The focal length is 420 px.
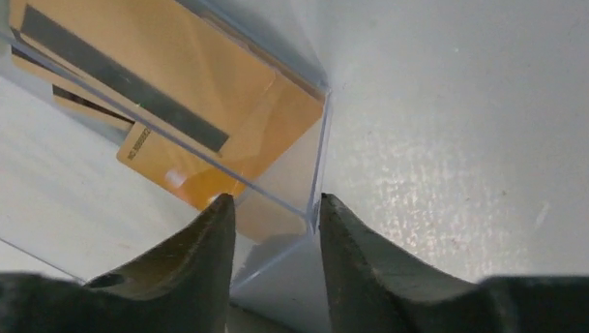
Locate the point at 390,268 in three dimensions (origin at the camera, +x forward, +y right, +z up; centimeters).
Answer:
(8.4, 1.9, -2.0)

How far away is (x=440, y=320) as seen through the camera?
4.7 cm

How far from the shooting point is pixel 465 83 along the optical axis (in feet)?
0.463

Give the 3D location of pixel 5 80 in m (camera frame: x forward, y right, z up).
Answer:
(0.176, -0.127, 0.038)

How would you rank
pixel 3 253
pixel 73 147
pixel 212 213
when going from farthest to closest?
pixel 3 253 > pixel 73 147 > pixel 212 213

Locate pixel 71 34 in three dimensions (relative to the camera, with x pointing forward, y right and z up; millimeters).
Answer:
(141, -78, 46)

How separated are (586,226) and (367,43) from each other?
4.78 inches

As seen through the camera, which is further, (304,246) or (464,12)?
(304,246)

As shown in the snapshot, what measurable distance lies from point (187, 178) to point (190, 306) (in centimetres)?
11.0

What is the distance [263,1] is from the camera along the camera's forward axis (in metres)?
0.133

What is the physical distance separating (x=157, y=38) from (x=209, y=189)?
71 millimetres

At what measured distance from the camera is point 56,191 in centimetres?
22.4

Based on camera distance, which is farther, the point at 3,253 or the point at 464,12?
the point at 3,253

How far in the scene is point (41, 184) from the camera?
0.728 ft

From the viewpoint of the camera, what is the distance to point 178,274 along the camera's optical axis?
7.9 cm

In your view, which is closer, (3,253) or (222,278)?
(222,278)

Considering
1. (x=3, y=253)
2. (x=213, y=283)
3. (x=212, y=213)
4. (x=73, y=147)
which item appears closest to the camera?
(x=213, y=283)

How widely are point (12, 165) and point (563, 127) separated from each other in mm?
254

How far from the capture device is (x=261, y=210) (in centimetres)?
19.8

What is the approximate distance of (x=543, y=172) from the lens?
16.0 cm

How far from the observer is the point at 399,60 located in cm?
13.9

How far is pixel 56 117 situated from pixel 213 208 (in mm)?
108

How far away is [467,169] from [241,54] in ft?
0.321
